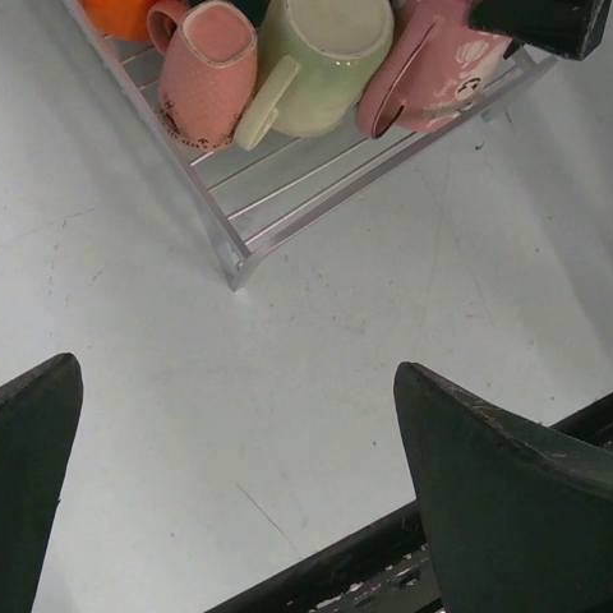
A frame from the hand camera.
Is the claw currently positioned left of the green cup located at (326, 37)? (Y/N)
Y.
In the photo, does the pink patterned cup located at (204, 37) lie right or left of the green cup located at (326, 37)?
Left.
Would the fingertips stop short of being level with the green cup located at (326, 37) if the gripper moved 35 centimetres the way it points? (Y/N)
N.
